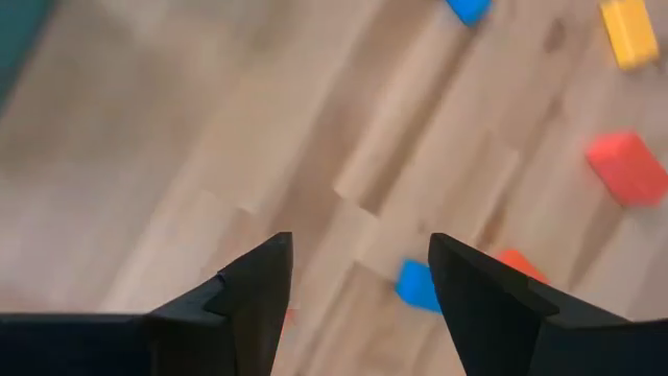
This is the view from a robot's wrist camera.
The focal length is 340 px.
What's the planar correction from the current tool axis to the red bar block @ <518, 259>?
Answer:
right by 14.7 cm; down by 9.9 cm
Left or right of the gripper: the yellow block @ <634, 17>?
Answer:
right
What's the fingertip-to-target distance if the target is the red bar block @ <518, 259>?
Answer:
around 23.7 cm
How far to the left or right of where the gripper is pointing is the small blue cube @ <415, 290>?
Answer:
right by 5.2 cm
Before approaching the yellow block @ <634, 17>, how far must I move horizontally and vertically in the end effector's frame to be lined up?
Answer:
right by 25.4 cm; up by 9.9 cm
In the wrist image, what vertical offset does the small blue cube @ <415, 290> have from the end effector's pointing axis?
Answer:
down by 10.9 cm
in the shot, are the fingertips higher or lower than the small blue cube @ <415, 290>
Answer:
higher
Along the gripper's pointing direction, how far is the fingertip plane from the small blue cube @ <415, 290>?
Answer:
around 12.7 cm
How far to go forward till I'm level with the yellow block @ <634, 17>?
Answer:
around 23.8 cm
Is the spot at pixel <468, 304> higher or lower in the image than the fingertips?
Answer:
lower
